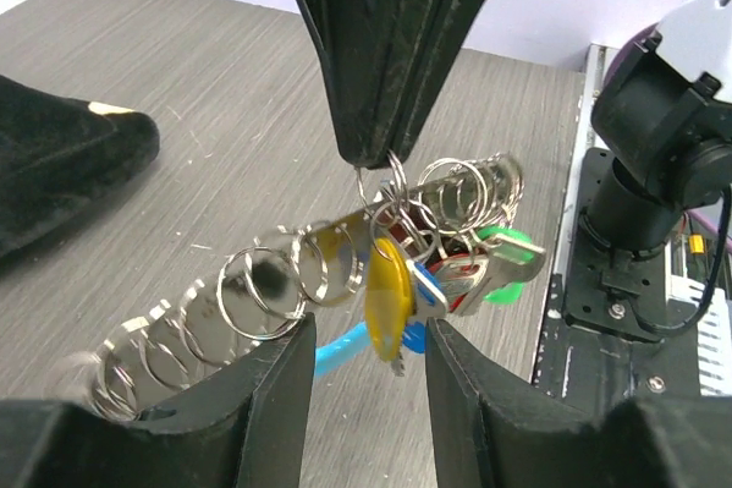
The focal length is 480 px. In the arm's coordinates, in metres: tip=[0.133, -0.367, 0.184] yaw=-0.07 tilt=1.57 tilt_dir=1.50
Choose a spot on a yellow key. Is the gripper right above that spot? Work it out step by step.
Yellow key: pixel (387, 299)
Where the gripper would land: (368, 324)
Error right in the image: about 0.005 m
Error up in the image: about -0.001 m
Image right, in the arm's axes = (cos(yaw), sin(yaw)) = (cos(-0.07), sin(-0.07)) = (0.998, -0.070)
Image up, in the arm's axes = (-sin(yaw), cos(yaw)) = (0.070, 0.998)
Move = error right * image right + error up * image up = 0.005 * (0.998, -0.070) + (-0.001) * (0.070, 0.998) = (0.005, -0.001) m
Goal = tip + move = (0.133, -0.367) + (0.005, -0.001) = (0.138, -0.368) m
Length of the move = sqrt(0.005^2 + (-0.001)^2) = 0.005 m
Lined up (within 0.02 m)? 0.005 < 0.02, so yes
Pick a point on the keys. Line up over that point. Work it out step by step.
Keys: pixel (455, 274)
Where the gripper would land: (368, 324)
Error right in the image: about 0.028 m
Error up in the image: about 0.016 m
Image right, in the arm's axes = (cos(yaw), sin(yaw)) = (cos(-0.07), sin(-0.07)) = (0.998, -0.070)
Image up, in the arm's axes = (-sin(yaw), cos(yaw)) = (0.070, 0.998)
Move = error right * image right + error up * image up = 0.028 * (0.998, -0.070) + 0.016 * (0.070, 0.998) = (0.029, 0.014) m
Goal = tip + move = (0.133, -0.367) + (0.029, 0.014) = (0.162, -0.353) m
Length of the move = sqrt(0.029^2 + 0.014^2) = 0.032 m
Lined up to begin with (within 0.02 m)? 0.032 >= 0.02, so no
